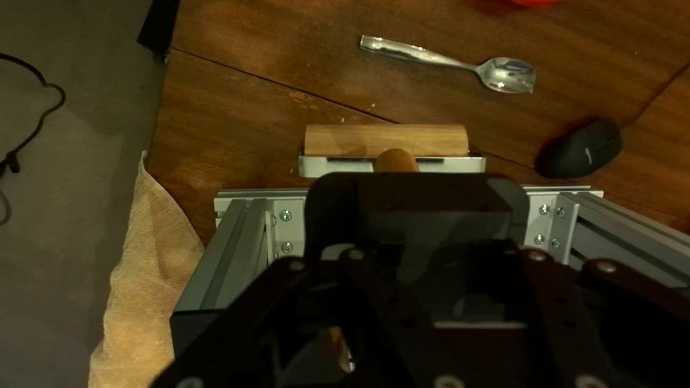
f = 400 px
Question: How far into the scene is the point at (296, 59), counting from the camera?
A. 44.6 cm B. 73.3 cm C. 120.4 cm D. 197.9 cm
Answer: A.

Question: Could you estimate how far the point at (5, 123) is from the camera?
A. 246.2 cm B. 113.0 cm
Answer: B.

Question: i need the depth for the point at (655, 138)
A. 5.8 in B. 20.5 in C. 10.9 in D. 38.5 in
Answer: B.

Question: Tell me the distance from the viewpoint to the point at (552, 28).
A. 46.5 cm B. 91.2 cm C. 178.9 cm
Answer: A.

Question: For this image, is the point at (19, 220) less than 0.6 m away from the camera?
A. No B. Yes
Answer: A.

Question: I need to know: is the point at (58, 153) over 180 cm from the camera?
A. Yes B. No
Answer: B.

